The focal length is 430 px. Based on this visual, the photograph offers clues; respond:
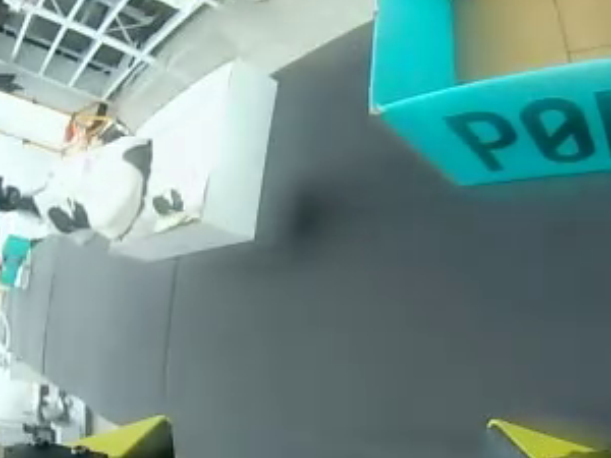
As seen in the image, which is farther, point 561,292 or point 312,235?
point 312,235

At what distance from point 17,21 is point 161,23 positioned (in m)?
1.890

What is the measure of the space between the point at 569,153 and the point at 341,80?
1.248ft

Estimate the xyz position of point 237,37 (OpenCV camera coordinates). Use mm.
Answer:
(-492, -1355, 2805)

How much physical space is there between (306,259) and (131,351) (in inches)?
21.81

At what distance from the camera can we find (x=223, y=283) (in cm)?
68.2

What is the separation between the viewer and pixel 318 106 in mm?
634

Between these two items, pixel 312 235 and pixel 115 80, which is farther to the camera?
pixel 115 80

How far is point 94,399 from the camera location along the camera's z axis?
1.005 meters

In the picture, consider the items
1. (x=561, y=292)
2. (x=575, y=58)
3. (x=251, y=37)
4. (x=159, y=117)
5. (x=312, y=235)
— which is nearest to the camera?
(x=561, y=292)

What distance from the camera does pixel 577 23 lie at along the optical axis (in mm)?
364

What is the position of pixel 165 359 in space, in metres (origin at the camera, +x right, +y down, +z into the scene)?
(-0.268, 0.241, 0.760)

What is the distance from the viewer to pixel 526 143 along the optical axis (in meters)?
0.316

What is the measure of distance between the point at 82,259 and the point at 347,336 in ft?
3.897

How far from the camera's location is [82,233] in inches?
21.20

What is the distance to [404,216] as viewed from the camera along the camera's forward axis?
47.1 cm

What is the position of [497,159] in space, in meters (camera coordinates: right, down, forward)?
(0.171, -0.065, 0.355)

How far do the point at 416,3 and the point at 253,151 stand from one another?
33.9 cm

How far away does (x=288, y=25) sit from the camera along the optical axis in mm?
2366

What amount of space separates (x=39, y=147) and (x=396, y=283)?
4.877m

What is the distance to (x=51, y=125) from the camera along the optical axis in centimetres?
422.5

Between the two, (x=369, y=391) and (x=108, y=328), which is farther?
(x=108, y=328)

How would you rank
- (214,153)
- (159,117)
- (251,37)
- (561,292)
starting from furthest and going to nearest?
(251,37)
(159,117)
(214,153)
(561,292)
